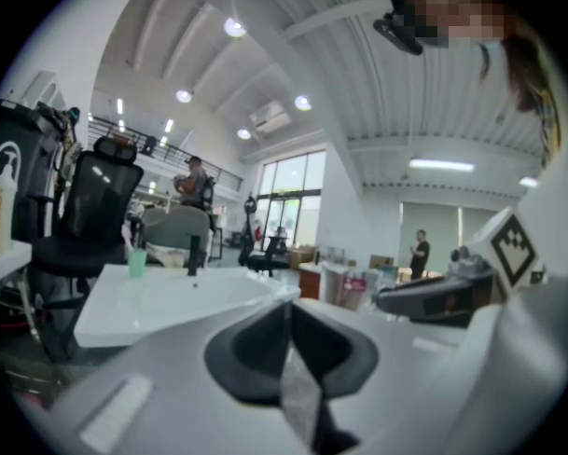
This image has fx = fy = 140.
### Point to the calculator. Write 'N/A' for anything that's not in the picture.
N/A

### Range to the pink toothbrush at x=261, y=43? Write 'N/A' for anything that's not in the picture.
N/A

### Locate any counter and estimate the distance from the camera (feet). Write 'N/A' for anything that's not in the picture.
x=164, y=305, 1.0 feet

